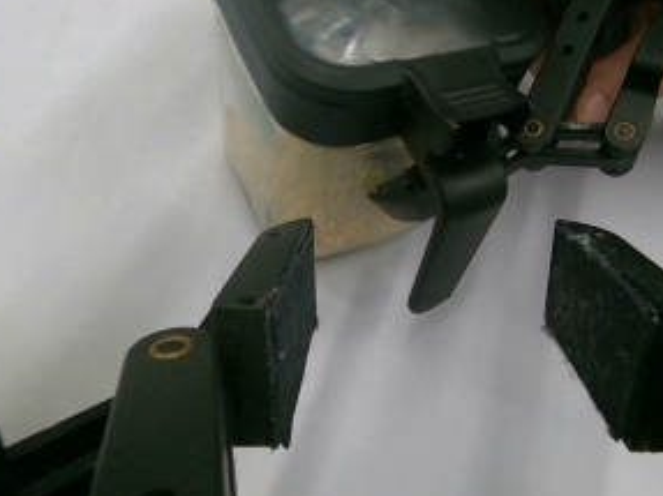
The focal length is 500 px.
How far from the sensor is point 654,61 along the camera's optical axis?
0.12m

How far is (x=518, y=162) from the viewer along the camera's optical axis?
13.6 centimetres

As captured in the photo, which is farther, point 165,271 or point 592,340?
point 165,271

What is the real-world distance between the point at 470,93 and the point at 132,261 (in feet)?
0.40

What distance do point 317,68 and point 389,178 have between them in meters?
0.05

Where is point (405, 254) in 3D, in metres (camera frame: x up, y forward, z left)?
(-0.003, 0.193, -0.029)

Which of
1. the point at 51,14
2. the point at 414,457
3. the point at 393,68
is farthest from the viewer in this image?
the point at 51,14

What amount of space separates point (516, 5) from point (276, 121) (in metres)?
0.07

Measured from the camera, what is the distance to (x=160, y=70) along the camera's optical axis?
0.691 ft

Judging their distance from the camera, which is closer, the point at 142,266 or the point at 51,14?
the point at 142,266

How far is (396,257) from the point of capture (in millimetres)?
191

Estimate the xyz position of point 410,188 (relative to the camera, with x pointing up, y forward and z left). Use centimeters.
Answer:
(1.7, 13.9, -2.2)

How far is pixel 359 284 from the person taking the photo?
0.18m

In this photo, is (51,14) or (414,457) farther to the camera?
(51,14)

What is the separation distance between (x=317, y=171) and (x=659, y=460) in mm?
163

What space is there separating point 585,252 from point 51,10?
8.86 inches

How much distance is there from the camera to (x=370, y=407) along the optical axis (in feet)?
0.54

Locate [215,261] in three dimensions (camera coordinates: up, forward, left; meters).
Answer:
(-0.005, 0.179, 0.039)

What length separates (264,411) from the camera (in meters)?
0.08

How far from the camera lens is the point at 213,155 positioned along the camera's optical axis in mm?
197

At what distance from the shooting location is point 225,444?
58mm

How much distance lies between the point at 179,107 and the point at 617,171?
6.31 inches

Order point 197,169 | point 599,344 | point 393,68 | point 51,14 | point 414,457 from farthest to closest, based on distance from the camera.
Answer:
1. point 51,14
2. point 197,169
3. point 414,457
4. point 393,68
5. point 599,344
